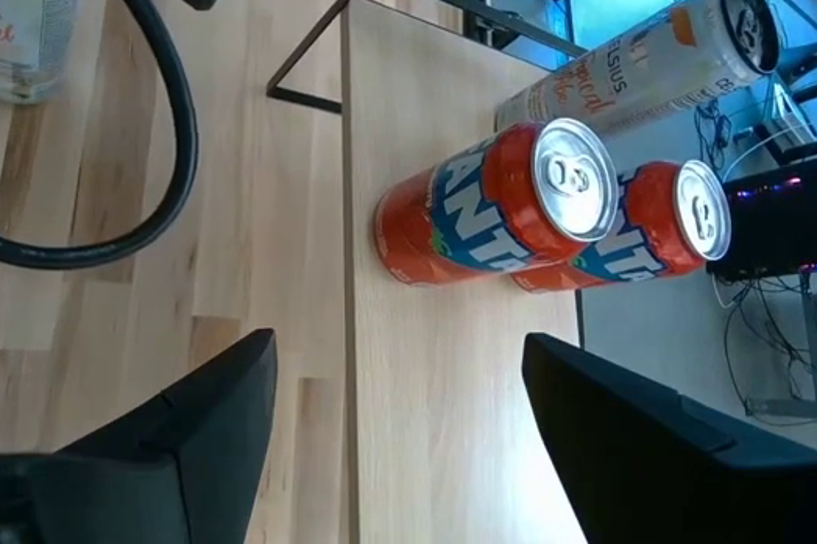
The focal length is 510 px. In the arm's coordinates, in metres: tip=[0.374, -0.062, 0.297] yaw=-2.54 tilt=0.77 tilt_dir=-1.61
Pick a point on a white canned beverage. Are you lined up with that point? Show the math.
White canned beverage: at (16, 16)
Going straight down, the gripper lands at: (166, 371)
Gap right in the picture ≈ -0.111 m
Gap up in the picture ≈ 0.178 m
Picture right, in the arm's axes = (cos(yaw), sin(yaw)) = (cos(-2.54), sin(-2.54)) = (-0.824, -0.566)
Picture up, in the arm's axes = (-sin(yaw), cos(yaw)) = (0.566, -0.824)
Move = gap right · picture right + gap up · picture up = -0.111 · (-0.824, -0.566) + 0.178 · (0.566, -0.824) = (0.192, -0.084) m
Target = tip + move = (0.374, -0.062) + (0.192, -0.084) = (0.566, -0.146) m
Length of the move = √(0.192² + (-0.084)²) = 0.210 m
Lined up (within 0.02 m)? 0.210 ≥ 0.02, so no
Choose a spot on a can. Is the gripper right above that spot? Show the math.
Can: at (671, 233)
Going straight down, the gripper lands at: (166, 371)
Gap right in the picture ≈ 0.192 m
Gap up in the picture ≈ 0.068 m
Picture right, in the arm's axes = (cos(yaw), sin(yaw)) = (cos(-2.54), sin(-2.54)) = (-0.824, -0.566)
Picture up, in the arm's axes = (-sin(yaw), cos(yaw)) = (0.566, -0.824)
Move = gap right · picture right + gap up · picture up = 0.192 · (-0.824, -0.566) + 0.068 · (0.566, -0.824) = (-0.120, -0.165) m
Target = tip + move = (0.374, -0.062) + (-0.120, -0.165) = (0.254, -0.227) m
Length of the move = √((-0.120)² + (-0.165)²) = 0.204 m
Lined up (within 0.02 m)? 0.204 ≥ 0.02, so no
